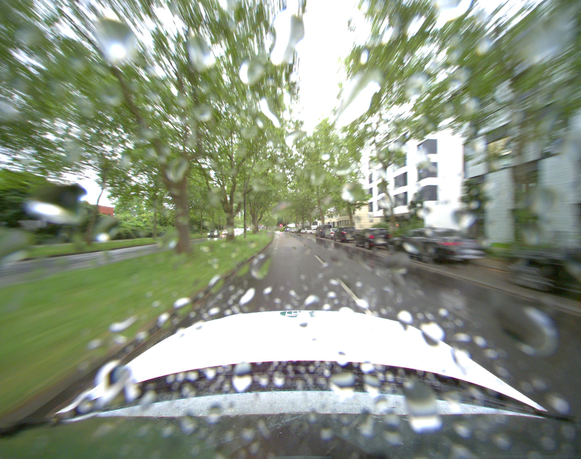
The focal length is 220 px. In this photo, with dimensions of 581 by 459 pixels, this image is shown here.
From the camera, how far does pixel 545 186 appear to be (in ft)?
52.2

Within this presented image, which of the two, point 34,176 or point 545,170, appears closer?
point 545,170

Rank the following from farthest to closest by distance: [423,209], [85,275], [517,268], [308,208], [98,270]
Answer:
[308,208] > [423,209] > [98,270] > [85,275] > [517,268]

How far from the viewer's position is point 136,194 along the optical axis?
91.7 ft

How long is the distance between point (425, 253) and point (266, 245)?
1298 cm

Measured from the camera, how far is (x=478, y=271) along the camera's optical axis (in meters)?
7.09

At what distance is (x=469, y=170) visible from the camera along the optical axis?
879 inches

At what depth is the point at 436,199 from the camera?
28.5 metres

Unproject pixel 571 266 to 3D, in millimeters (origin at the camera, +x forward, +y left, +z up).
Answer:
(4257, -5414, -738)

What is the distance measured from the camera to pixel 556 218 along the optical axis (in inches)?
602

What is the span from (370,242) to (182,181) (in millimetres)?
11587

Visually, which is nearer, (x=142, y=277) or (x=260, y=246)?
(x=142, y=277)

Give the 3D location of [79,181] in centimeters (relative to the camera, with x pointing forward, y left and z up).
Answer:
(2233, 2206, 478)

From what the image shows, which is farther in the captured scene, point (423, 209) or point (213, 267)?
point (423, 209)

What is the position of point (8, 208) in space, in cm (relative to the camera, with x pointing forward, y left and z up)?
(2098, 2759, 183)

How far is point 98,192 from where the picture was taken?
20.2m

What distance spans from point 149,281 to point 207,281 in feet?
4.49

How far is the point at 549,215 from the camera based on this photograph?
15.7 meters

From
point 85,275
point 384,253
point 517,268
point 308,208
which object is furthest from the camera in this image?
point 308,208

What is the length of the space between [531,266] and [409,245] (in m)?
5.09

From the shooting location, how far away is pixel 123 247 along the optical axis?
20.7 meters

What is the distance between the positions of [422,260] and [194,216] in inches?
2473

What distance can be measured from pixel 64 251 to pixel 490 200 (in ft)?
110
